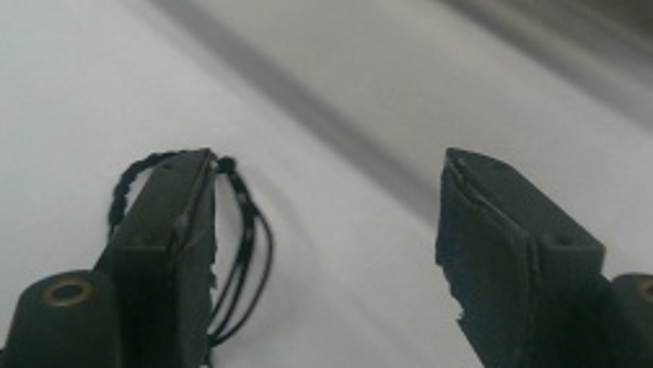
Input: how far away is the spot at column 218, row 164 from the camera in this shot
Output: 0.172 m.
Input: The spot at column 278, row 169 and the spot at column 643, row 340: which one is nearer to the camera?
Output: The spot at column 643, row 340.
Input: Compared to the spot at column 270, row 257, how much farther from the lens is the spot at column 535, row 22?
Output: 0.036 m.
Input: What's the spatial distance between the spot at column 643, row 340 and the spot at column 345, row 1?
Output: 0.162 m.
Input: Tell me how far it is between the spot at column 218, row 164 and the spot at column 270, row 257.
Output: 0.034 m.
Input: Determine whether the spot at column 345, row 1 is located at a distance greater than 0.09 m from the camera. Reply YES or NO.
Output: YES.
